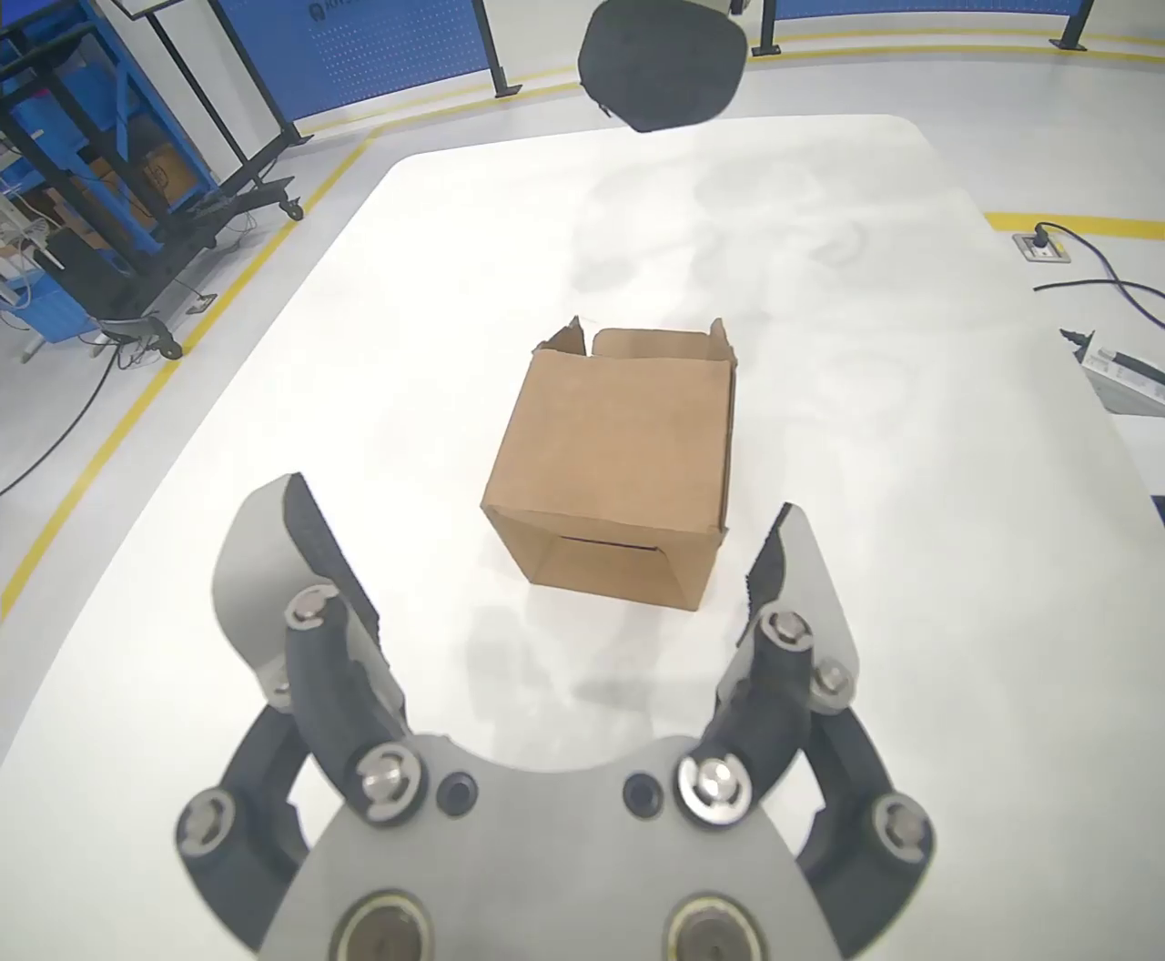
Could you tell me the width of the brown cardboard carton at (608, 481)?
approx. 0.084 m
